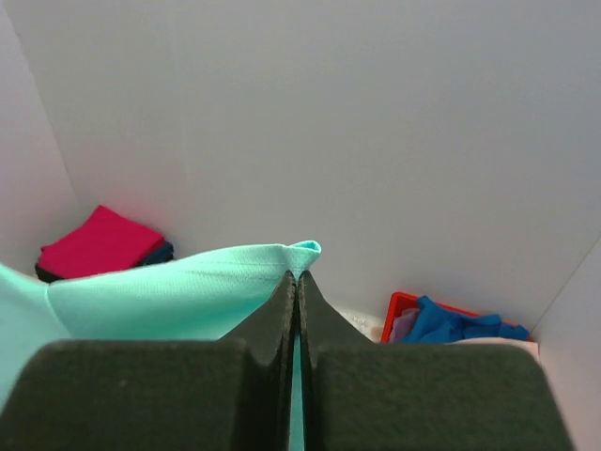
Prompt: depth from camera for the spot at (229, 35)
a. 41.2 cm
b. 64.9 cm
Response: b.

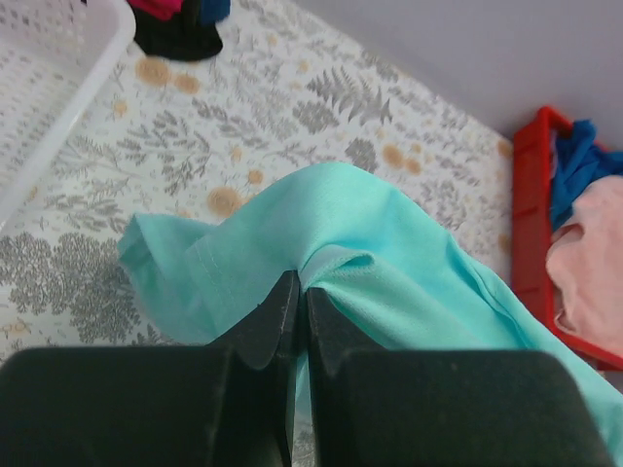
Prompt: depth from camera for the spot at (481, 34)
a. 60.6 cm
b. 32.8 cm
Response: a.

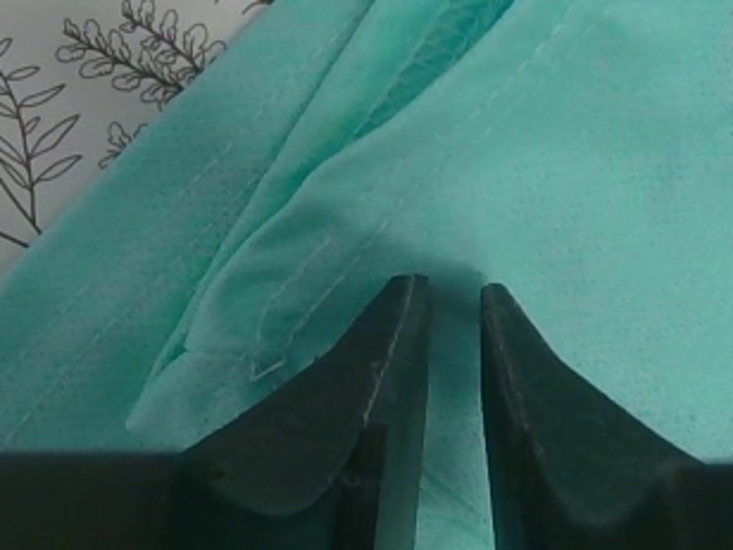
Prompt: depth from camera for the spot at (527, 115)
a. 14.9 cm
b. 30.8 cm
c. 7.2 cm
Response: a.

